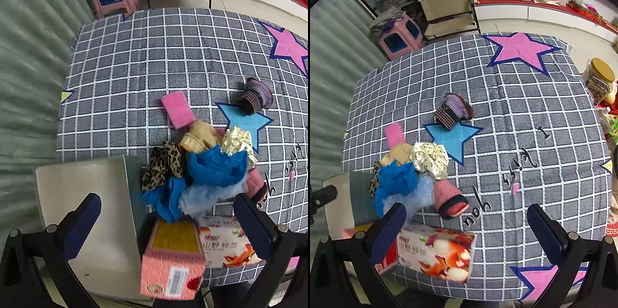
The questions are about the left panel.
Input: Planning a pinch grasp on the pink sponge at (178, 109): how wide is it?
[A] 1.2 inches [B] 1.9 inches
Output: B
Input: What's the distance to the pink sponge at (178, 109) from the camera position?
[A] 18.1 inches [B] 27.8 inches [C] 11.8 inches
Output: C
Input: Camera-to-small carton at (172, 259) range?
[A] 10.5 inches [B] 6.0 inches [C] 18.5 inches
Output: B
